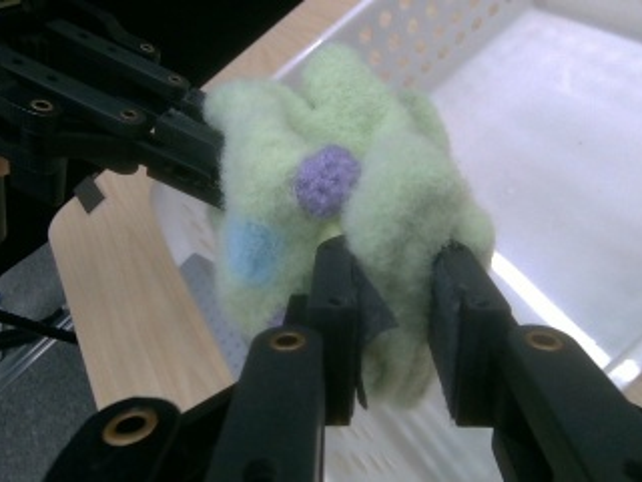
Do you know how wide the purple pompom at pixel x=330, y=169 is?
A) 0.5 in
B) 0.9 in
A)
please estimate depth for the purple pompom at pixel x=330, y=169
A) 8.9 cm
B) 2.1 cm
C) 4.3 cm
A)
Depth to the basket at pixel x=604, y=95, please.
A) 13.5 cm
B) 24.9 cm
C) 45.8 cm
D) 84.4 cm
B)
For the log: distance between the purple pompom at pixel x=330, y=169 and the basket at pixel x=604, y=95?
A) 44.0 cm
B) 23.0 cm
B)
